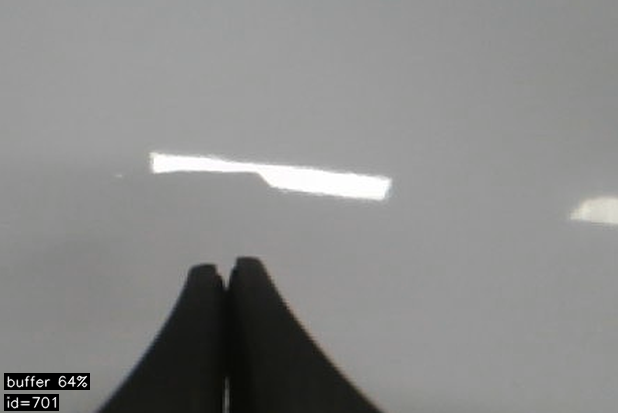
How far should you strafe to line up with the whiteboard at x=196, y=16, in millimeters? Left: 8 millimetres
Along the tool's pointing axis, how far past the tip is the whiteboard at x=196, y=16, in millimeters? 88 millimetres
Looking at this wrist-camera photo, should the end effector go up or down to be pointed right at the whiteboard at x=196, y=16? Up
